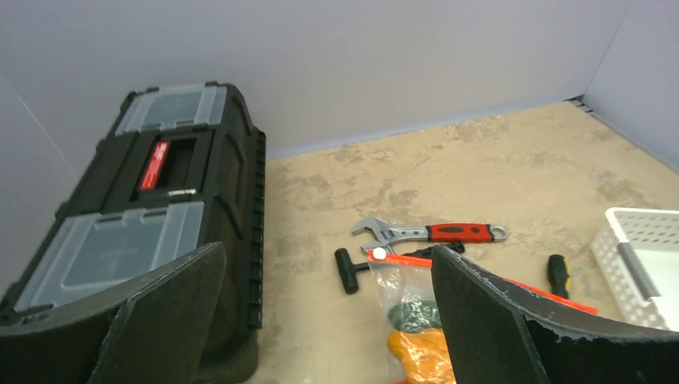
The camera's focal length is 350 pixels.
| the surface at (x=363, y=274) → the surface at (x=456, y=306) length | 42.9 cm |
| farthest of the surface at (x=363, y=274) and the surface at (x=456, y=306) | the surface at (x=363, y=274) |
| direct distance the surface at (x=592, y=142)–the surface at (x=343, y=333) | 67.9 cm |
| the surface at (x=644, y=100) depth estimate | 75.6 cm |
| depth at the surface at (x=644, y=123) | 76.7 cm |
| the surface at (x=279, y=122) compared to the surface at (x=343, y=333), nearer | the surface at (x=343, y=333) |
| true distance the surface at (x=279, y=122) to the surface at (x=644, y=123) | 80.9 cm |
